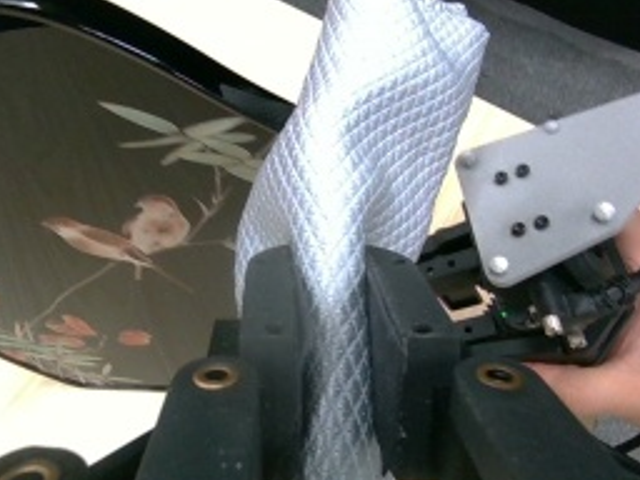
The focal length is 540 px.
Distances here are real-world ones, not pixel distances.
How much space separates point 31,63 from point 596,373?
22.3 centimetres

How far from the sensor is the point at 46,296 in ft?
0.70

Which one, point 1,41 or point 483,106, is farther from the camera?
point 483,106

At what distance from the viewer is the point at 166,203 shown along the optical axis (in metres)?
0.17

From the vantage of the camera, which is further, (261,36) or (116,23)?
(261,36)

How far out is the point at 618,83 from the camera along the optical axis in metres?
1.37

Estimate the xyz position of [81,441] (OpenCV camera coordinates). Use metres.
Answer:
(-0.140, 0.118, 0.303)

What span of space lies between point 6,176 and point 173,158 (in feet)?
0.17

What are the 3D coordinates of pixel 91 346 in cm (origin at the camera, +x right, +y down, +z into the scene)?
(-11.2, 5.2, 25.5)

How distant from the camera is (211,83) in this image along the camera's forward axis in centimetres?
13.4

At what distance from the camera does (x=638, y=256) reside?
0.22 m

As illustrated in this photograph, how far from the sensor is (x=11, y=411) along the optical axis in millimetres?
303

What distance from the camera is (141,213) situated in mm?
171

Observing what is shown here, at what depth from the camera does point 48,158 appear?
0.489 ft

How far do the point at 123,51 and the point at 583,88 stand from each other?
142.6 centimetres

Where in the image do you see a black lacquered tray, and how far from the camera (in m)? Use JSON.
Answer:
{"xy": [33, 193], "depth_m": 0.161}

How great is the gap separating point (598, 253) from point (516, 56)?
131.3 centimetres

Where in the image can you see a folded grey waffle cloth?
(358,171)
